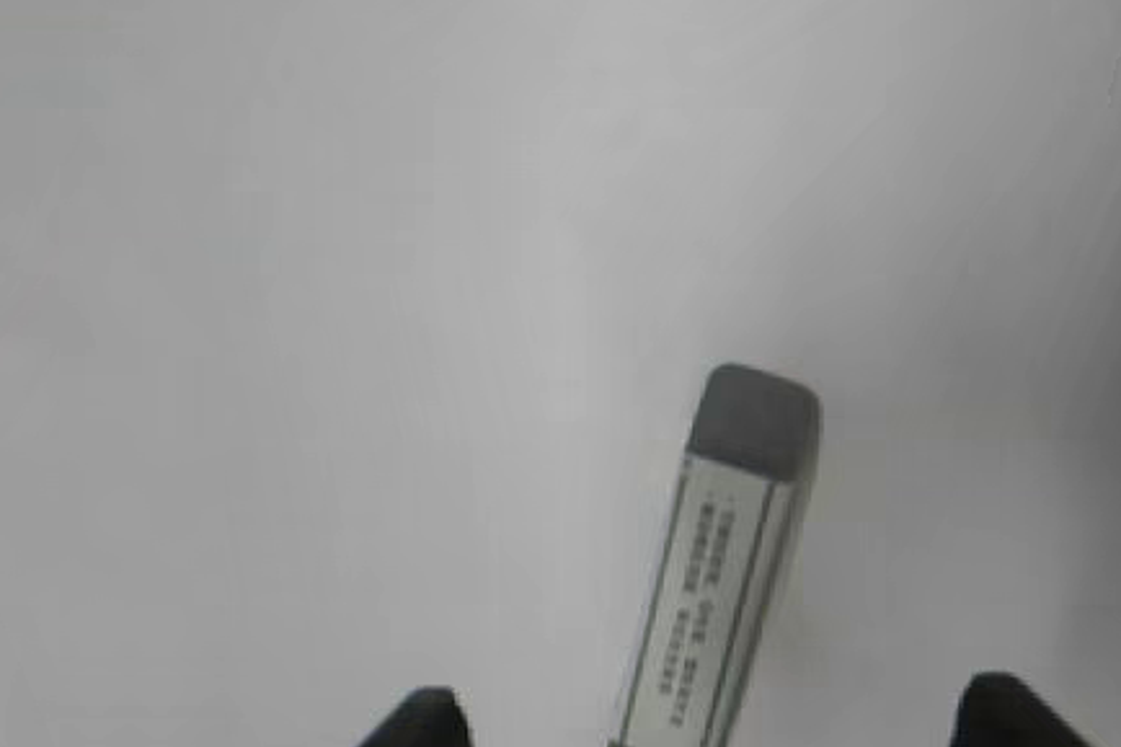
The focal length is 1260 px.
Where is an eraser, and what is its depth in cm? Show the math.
Pixel: (758, 422)
Opposite edges: (653, 577), (768, 606)
Size in pixels = √((768 - 653)² + (606 - 577)²) = 119 px
Real size ≈ 1.7 cm
Depth = focal length · real size / size in pixels = 1260 · 1.7 / 119 = 18.0 cm
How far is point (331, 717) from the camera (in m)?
0.20
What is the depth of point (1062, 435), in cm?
17.1
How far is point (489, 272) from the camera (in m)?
0.17
